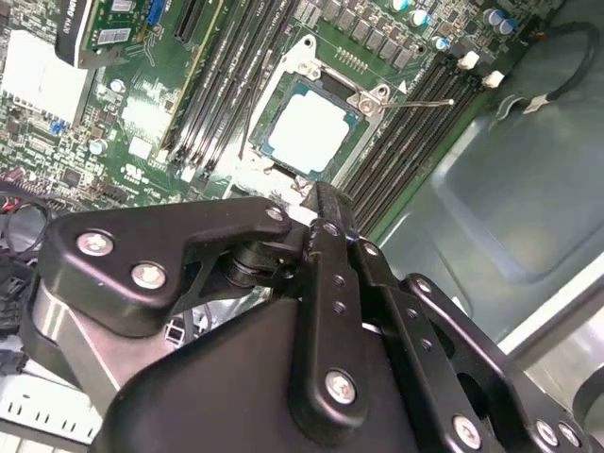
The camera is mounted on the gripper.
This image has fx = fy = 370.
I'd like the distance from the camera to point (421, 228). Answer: 254 millimetres, roughly.
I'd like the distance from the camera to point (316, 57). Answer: 233 millimetres, roughly.
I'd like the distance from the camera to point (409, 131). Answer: 255 millimetres, roughly.
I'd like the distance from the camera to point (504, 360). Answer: 101 millimetres, roughly.
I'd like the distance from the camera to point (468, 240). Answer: 207 millimetres, roughly.
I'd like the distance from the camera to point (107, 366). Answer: 61 millimetres, roughly.
